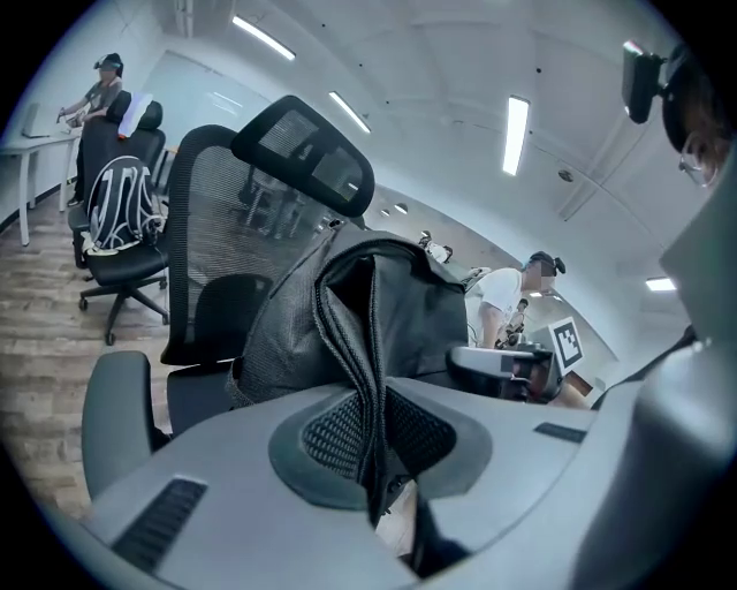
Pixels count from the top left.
pixel <382, 154> depth value ... 3.71 m.
pixel <460, 237> depth value ... 3.41 m.
pixel <460, 219> depth value ... 3.17 m.
pixel <405, 152> depth value ... 3.39 m.
pixel <502, 189> depth value ... 2.59 m.
